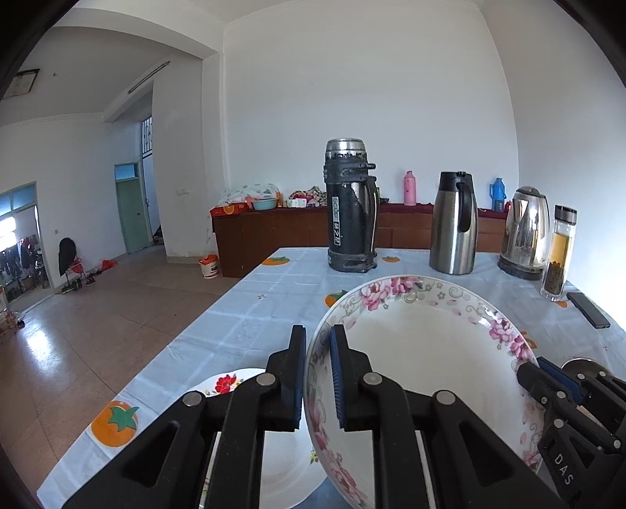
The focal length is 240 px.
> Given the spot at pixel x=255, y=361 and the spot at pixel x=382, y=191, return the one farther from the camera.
The spot at pixel x=382, y=191
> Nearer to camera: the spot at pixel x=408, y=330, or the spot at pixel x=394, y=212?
The spot at pixel x=408, y=330
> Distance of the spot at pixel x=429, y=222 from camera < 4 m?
Yes
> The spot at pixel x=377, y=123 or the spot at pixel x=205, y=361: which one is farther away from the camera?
The spot at pixel x=377, y=123
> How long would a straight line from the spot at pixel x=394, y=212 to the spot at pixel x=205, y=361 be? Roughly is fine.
Roughly 2.1 m
